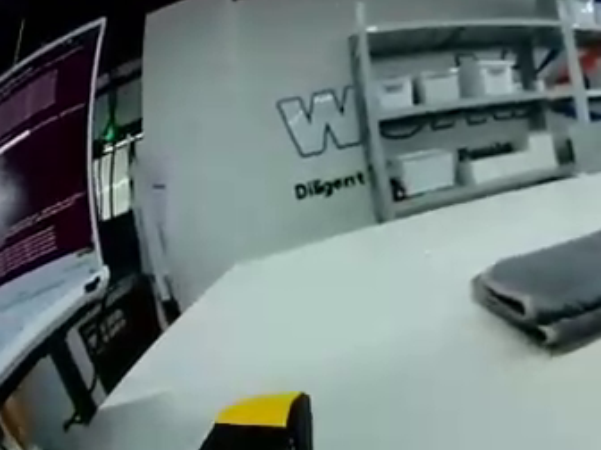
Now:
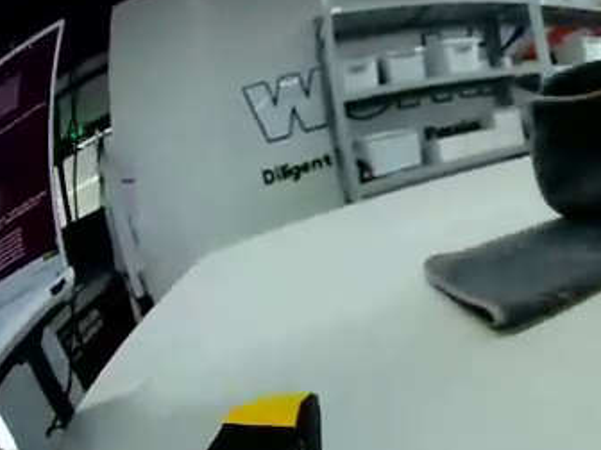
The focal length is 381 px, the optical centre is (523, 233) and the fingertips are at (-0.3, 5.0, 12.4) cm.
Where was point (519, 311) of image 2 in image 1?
[570, 329]
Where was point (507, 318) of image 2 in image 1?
[558, 336]
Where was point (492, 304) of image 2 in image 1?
[545, 321]
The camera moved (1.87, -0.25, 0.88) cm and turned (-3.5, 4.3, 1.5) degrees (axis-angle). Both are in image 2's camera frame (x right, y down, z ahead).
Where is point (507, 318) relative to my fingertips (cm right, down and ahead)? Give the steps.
In image 1: (558, 336)
Lens distortion: too large to triangulate
Depth: about 25.6 cm
Right of the camera = (x - centre x) * depth / focal length = (507 - 523) * 25.6 / 381 = -1.1 cm
Down from the camera = (y - centre y) * depth / focal length = (318 - 233) * 25.6 / 381 = 5.7 cm
From the fingertips = (right, down, depth) - fingertips = (-1.1, 5.7, 25.6) - (-0.3, 5.0, 12.4) = (-0.8, 0.7, 13.2) cm
Between the fingers? no
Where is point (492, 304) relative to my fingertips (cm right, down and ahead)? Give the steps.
In image 1: (545, 321)
Lens distortion: small
With the camera's turn undone = (545, 321) rotated by (3.5, -4.3, -1.5) degrees = (518, 296)
Disparity in x = 518 - 492 = 26 px
Pixels from centre = 518 - 523 = -5 px
Depth = (focal length * move right - pixels from centre * move ahead) / disparity = (381 * 1.87 - (-5) * 0.88) / 26 = (712.47 - (-4.4)) / 26 = 716.87 / 26 = 27.6 cm
Right of the camera = (x - centre x) * depth / focal length = (492 - 523) * 27.6 / 381 = -2.2 cm
Down from the camera = (y - centre y) * depth / focal length = (304 - 233) * 27.6 / 381 = 5.1 cm
From the fingertips = (right, down, depth) - fingertips = (-2.2, 5.1, 27.6) - (-0.3, 5.0, 12.4) = (-1.9, 0.1, 15.2) cm
Between the fingers? no
